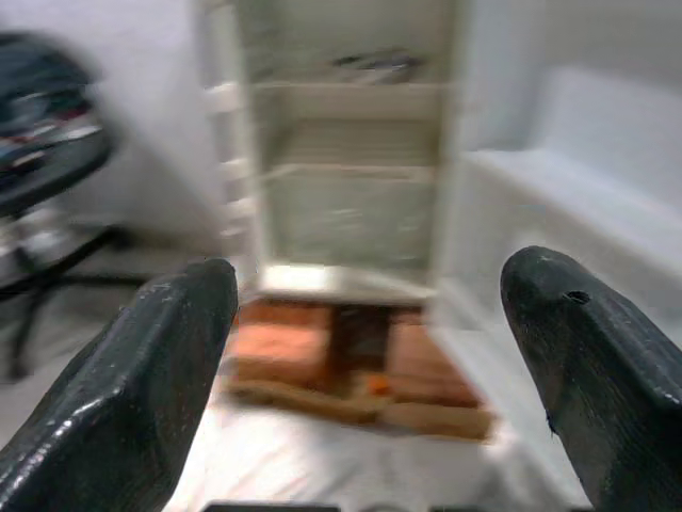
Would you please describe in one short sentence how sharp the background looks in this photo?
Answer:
The background looks blurry and lacks fine detail.
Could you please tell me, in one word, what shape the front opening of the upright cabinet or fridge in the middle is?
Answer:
Rectangular
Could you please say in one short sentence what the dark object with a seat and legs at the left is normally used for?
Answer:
It is normally used for sitting on.
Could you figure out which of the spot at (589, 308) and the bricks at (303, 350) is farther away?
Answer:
The bricks at (303, 350).
